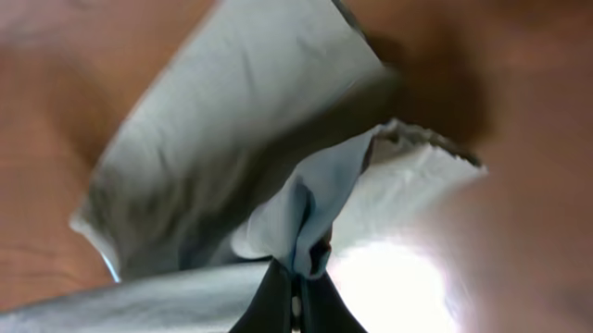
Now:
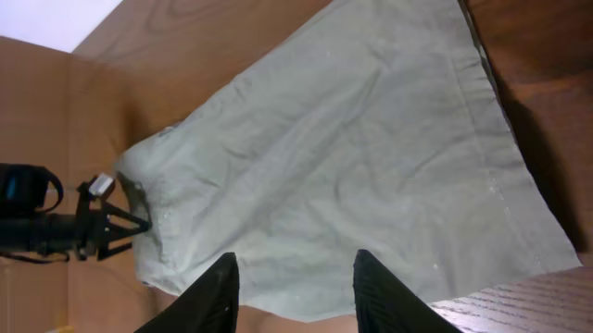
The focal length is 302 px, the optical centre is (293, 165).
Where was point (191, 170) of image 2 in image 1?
[156, 157]
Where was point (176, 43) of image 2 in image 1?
[119, 23]
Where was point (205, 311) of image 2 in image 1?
on the gripper
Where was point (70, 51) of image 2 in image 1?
out of view
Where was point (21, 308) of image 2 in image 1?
out of view
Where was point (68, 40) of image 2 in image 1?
out of view
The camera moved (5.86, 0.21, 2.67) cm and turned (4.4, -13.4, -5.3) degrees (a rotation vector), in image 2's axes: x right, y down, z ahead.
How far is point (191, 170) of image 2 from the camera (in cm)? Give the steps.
Match in image 1: (156, 157)
Lens distortion: small
Corrected for the turn = (156, 157) rotated by (-4.4, 13.4, 5.3) degrees = (234, 171)
Disparity in x = 234 - 191 = 43 px
Pixels from centre = 234 - 293 = -59 px
Depth = (focal length × move right - pixels from centre × move ahead) / disparity = (302 × 5.86 - (-59) × 2.67) / 43 = (1769.72 - (-157.53)) / 43 = 1927.25 / 43 = 44.8 cm
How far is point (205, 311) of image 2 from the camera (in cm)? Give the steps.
Match in image 1: it moves with the camera, so can't triangulate
Depth ≈ 6.2 cm
